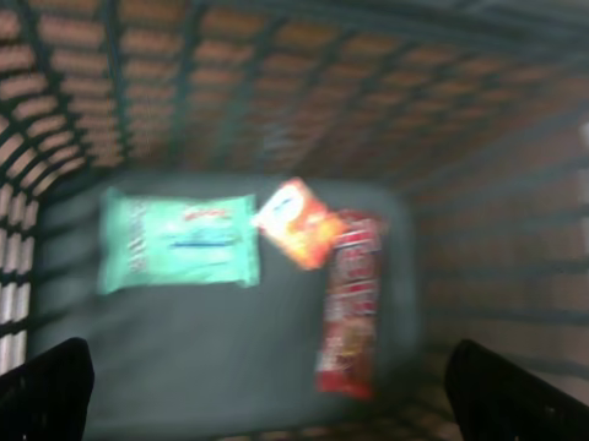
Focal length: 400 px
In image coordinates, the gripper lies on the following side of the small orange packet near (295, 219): left.
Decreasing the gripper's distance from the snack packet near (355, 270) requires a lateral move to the right.
